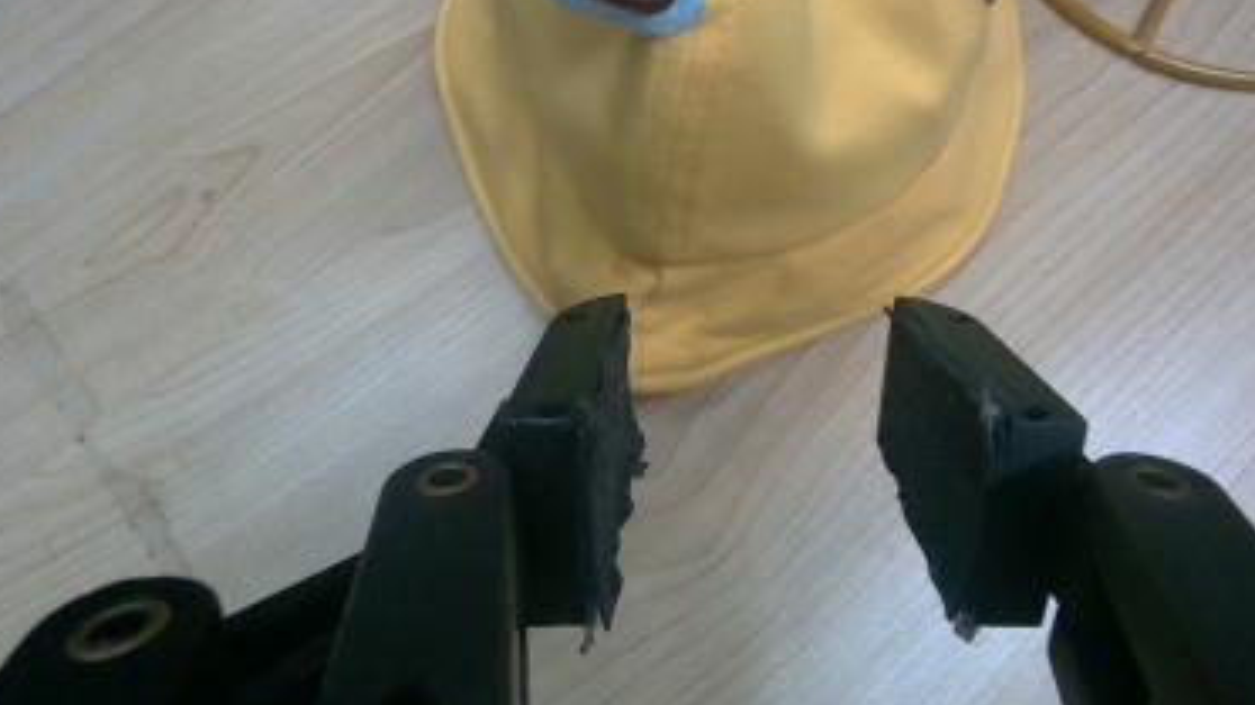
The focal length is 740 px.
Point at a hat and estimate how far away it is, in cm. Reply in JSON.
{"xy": [733, 92], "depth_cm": 13.8}
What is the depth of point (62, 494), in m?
0.21
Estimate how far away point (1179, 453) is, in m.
0.21
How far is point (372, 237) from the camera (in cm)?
22.6
